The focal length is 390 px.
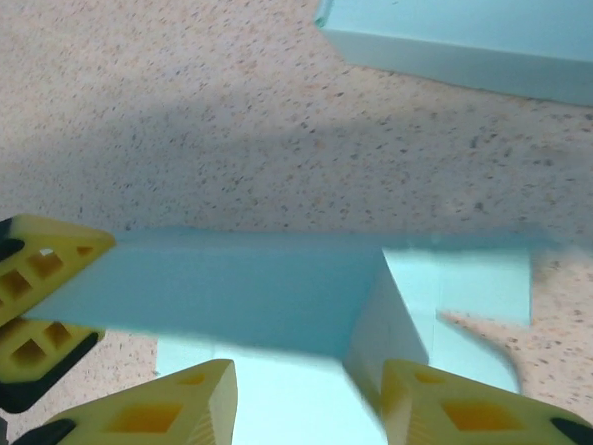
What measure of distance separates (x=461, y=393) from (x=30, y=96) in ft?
1.544

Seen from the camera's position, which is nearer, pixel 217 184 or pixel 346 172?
pixel 346 172

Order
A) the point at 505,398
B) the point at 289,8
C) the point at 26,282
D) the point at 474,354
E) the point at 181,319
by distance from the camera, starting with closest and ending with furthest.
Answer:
the point at 505,398 < the point at 181,319 < the point at 26,282 < the point at 474,354 < the point at 289,8

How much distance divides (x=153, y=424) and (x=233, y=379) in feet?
0.072

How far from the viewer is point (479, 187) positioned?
0.190 m

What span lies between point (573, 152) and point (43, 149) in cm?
42.3

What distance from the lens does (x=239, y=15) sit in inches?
10.76

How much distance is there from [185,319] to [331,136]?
5.98 inches

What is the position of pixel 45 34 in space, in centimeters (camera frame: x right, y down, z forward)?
(-24.9, -18.6, 39.3)

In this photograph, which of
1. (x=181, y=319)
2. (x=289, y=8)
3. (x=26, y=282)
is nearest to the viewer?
(x=181, y=319)

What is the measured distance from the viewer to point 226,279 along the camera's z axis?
0.121 m

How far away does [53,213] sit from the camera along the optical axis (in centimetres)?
36.3

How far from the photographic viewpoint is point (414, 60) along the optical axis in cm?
19.1

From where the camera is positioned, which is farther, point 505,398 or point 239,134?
point 239,134

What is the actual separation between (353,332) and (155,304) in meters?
0.067

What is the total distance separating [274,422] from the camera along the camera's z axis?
0.753ft

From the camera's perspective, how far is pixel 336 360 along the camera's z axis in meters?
0.084

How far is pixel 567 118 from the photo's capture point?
175mm

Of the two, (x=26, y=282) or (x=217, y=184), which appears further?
(x=217, y=184)

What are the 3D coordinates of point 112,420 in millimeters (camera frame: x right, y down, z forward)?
(-31, 34, 65)

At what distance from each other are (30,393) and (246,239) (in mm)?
139

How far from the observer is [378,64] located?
0.699ft

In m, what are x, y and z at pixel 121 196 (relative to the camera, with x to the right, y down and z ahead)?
(-0.141, -0.021, 0.318)
